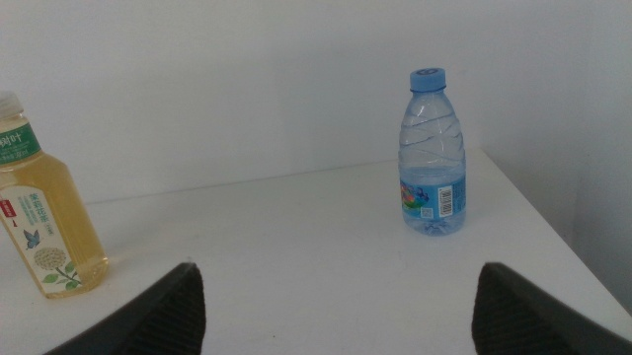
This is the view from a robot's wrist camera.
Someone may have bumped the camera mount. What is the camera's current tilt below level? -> 25 deg
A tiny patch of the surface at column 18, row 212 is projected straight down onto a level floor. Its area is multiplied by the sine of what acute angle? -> 5 deg
